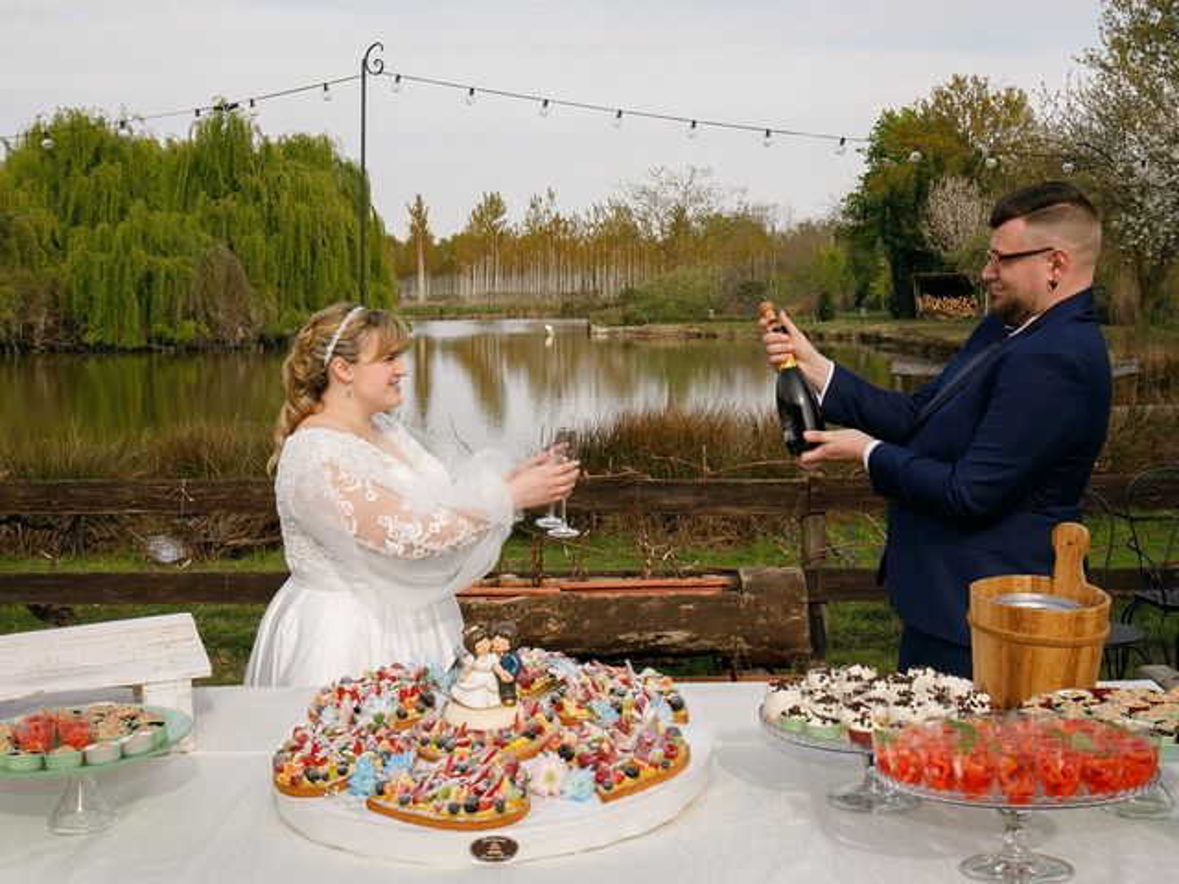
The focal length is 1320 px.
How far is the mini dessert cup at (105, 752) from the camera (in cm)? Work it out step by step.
Endpoints: (83, 757), (122, 748)
Physical size ≈ 7.2 cm
Apparent size = sqrt((122 - 83)^2 + (757 - 748)^2) = 40 px
Depth = focal length * physical size / apparent size = 1320 * 7.2 / 40 = 237.6 cm
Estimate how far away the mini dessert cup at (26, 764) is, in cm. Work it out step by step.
Endpoints: (3, 763), (43, 762)
Physical size ≈ 7.1 cm
Apparent size = sqrt((43 - 3)^2 + (763 - 762)^2) = 40 px
Depth = focal length * physical size / apparent size = 1320 * 7.1 / 40 = 234.3 cm
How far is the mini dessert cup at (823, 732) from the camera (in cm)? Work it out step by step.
Endpoints: (807, 731), (842, 732)
Physical size ≈ 6.3 cm
Apparent size = sqrt((842 - 807)^2 + (732 - 731)^2) = 35 px
Depth = focal length * physical size / apparent size = 1320 * 6.3 / 35 = 237.6 cm
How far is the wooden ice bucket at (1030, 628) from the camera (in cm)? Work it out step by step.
Endpoints: (1056, 525), (1055, 692)
Physical size ≈ 31.8 cm
Apparent size = sqrt((1056 - 1055)^2 + (692 - 525)^2) = 167 px
Depth = focal length * physical size / apparent size = 1320 * 31.8 / 167 = 251.4 cm
